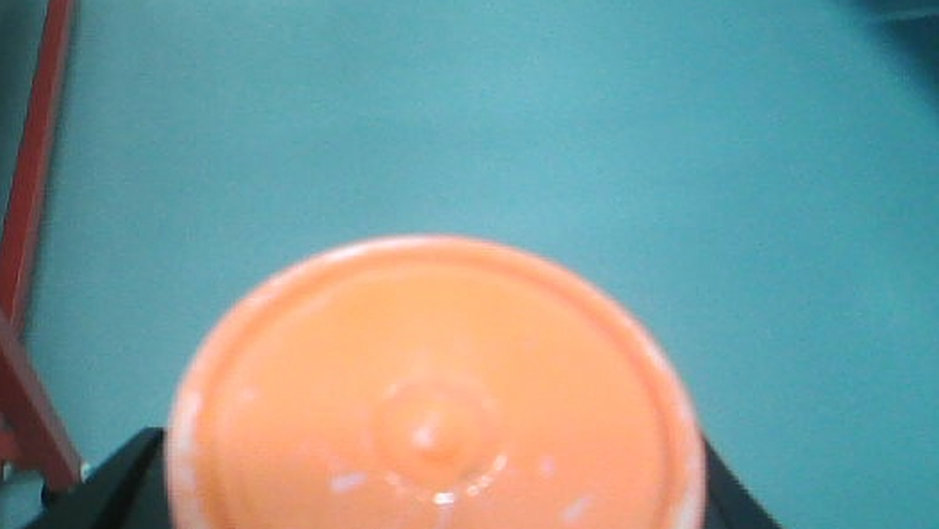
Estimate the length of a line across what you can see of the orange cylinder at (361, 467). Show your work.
Actual size: about 5.7 cm
Edges: (166, 467), (704, 467)
Size in pixels = 704 - 166 = 538 px
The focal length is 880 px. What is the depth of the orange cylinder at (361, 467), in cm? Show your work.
Depth = focal length * actual size / size in pixels = 880 * 5.7 / 538 = 9.3 cm
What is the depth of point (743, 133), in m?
1.71
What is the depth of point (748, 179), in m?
1.62
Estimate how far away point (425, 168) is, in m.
1.63
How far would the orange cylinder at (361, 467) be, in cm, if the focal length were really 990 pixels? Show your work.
Depth = focal length * actual size / size in pixels = 990 * 5.7 / 538 = 10.5 cm
